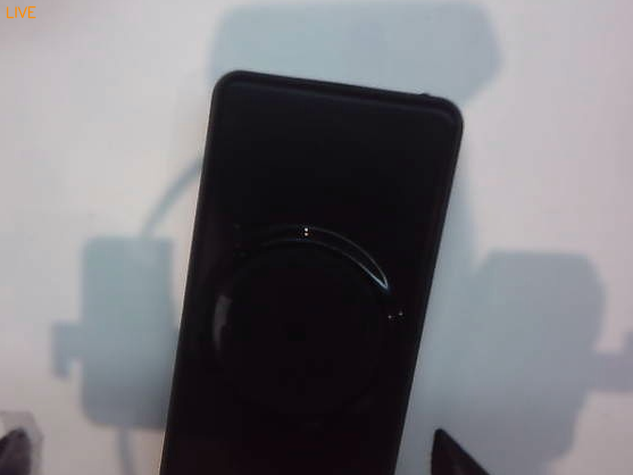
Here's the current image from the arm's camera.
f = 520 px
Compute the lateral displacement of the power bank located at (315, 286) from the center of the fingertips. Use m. right: 0.019
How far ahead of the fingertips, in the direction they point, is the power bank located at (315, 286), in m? 0.057
